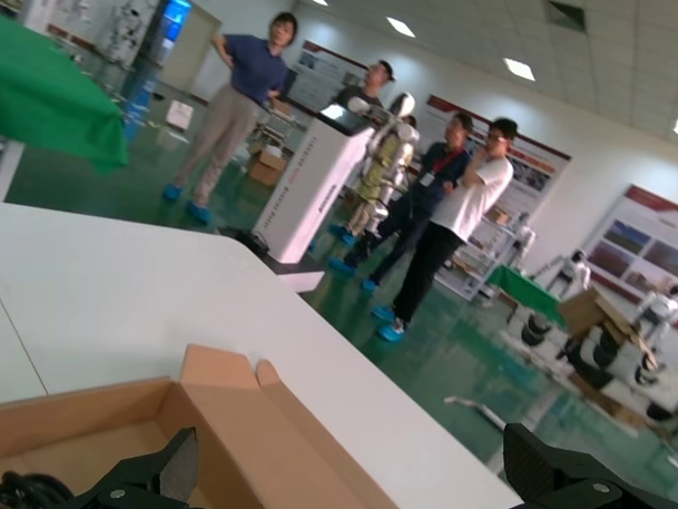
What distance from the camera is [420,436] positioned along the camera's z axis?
2.255 feet

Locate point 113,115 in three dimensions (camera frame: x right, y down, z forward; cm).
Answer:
(-79.7, -49.1, 152.2)

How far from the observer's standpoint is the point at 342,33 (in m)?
5.279

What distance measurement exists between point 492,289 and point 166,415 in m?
4.212

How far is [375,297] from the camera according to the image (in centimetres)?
315.6

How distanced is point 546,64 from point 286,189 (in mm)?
3268

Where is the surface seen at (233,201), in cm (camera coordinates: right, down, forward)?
(-81.2, -41.0, 334.4)

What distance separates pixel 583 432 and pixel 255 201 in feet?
9.567

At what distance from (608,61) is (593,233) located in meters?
1.544

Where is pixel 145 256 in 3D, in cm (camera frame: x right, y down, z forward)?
(-33.4, 0.4, 74.6)

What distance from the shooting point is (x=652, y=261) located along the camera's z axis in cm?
393.2

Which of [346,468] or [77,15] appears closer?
[346,468]

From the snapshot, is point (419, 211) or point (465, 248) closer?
point (419, 211)

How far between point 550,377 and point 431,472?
1064 millimetres

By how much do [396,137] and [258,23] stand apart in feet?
11.506

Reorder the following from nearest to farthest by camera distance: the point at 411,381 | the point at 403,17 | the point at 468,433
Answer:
the point at 468,433 < the point at 411,381 < the point at 403,17

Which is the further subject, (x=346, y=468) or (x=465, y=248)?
(x=465, y=248)

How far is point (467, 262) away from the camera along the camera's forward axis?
14.093 ft

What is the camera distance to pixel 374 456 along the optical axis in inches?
23.21

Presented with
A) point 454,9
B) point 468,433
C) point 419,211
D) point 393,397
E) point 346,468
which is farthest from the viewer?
point 454,9

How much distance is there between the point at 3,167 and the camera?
1339mm

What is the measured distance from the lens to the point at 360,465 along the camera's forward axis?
1.801 feet

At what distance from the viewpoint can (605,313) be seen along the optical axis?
144.5cm
